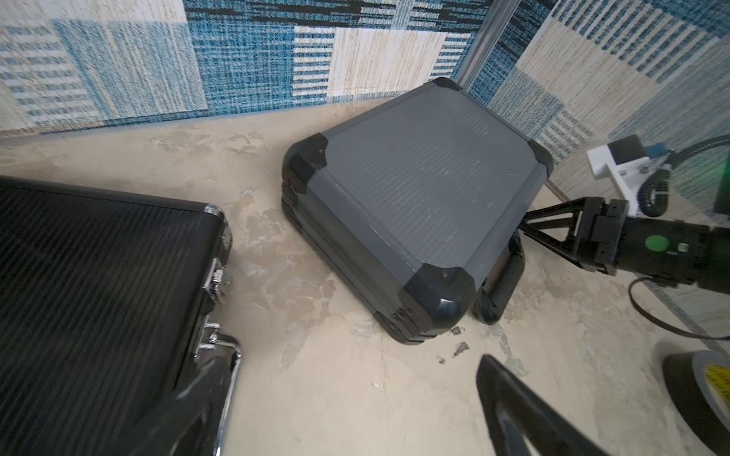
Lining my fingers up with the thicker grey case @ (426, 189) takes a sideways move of 0.07 metres to the right.
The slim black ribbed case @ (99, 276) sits 0.20 metres from the gripper's fingertips.
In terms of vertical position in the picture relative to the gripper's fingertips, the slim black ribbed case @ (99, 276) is further up.
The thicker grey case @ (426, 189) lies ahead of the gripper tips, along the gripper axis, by 0.18 metres.
